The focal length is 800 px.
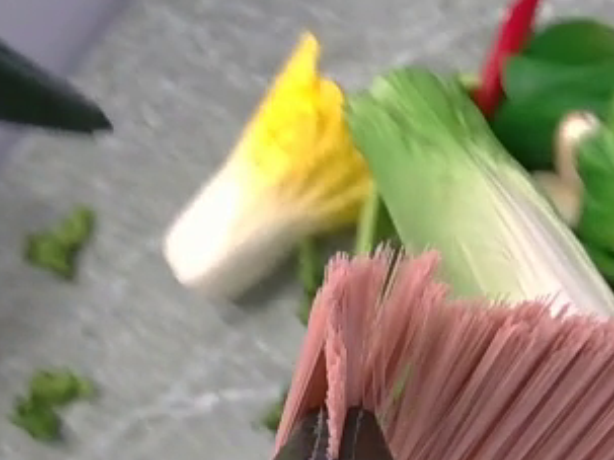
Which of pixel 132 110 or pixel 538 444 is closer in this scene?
pixel 538 444

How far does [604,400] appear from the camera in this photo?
16.1 centimetres

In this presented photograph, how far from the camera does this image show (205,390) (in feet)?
2.049

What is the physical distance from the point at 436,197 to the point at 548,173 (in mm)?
107

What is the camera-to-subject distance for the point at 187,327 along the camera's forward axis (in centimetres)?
66.1

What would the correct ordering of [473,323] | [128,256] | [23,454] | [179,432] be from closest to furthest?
1. [473,323]
2. [179,432]
3. [23,454]
4. [128,256]

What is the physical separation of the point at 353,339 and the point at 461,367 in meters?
0.024

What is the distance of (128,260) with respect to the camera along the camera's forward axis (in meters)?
0.725

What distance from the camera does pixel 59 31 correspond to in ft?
2.961

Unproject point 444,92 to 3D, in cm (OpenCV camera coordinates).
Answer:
(8.5, -8.4, 49.8)

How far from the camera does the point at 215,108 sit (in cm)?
76.6

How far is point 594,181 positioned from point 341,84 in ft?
1.074

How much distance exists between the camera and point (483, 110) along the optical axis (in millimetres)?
522

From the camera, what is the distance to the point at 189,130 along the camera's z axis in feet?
2.520

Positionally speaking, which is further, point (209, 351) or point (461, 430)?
point (209, 351)

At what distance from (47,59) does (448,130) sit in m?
0.583

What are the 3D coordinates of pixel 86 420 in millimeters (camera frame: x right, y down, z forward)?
(-183, 159, 662)

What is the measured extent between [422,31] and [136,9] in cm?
34.1

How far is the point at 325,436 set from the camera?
0.119m

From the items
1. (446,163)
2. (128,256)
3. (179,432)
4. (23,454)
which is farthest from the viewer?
(128,256)

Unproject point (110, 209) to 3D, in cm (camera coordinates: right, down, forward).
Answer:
(-18.2, -1.7, 76.5)

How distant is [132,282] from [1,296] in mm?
153

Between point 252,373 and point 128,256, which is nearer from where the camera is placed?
point 252,373
